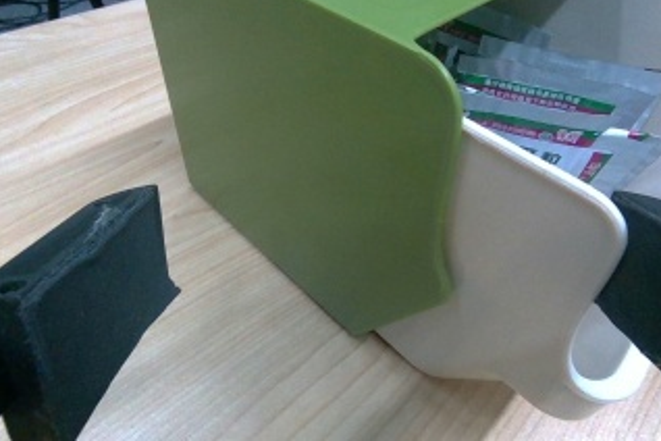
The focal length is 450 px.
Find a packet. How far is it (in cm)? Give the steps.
Location: (512, 82)
Endpoints: (458, 72), (646, 114)
Apparent span = sqrt((646 - 458)^2 + (114 - 72)^2) = 193 px
Real span ≈ 7.2 cm
Depth = focal length * real span / apparent span = 450 * 7.2 / 193 = 16.8 cm
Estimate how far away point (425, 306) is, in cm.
13.4
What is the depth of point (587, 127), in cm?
16.5
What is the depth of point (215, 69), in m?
0.158
